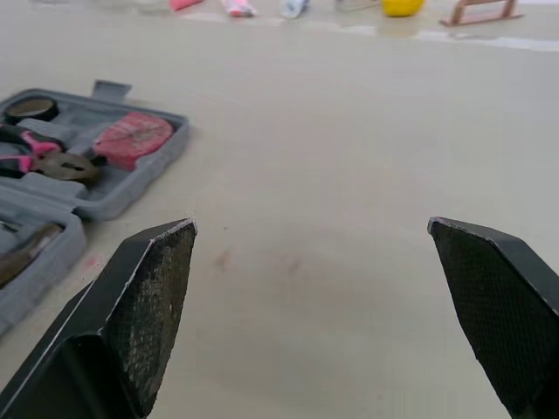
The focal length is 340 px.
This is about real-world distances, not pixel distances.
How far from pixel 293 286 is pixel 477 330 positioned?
4.59 inches

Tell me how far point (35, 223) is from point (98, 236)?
41 mm

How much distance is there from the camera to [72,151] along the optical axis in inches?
10.83

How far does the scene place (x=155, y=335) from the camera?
70 millimetres

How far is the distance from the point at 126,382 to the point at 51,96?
36.8 cm

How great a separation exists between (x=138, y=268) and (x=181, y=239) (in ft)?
0.082

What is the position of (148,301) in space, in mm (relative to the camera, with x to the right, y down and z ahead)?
(-27, 18, 68)

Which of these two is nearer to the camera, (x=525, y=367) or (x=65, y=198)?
(x=525, y=367)

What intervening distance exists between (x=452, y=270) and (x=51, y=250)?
207 millimetres

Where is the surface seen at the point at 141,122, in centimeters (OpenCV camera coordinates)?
(-12.0, -7.5, 28.9)

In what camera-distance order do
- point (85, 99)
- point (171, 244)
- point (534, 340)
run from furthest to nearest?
point (85, 99) > point (171, 244) > point (534, 340)

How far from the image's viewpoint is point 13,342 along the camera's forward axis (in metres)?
0.171

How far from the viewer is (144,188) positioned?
0.823ft

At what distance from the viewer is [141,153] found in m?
0.259

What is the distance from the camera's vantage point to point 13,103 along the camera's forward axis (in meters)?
0.326

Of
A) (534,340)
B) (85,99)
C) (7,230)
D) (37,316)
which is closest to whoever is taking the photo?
(534,340)

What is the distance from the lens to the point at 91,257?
20.9 cm

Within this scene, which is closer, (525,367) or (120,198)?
(525,367)

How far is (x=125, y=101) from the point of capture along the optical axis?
34.7cm

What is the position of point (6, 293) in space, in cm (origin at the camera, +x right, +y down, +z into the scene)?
(-14.3, 4.4, 17.4)

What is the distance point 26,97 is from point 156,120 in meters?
0.154

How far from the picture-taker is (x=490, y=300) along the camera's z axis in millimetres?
73

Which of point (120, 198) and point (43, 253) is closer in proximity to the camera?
point (43, 253)
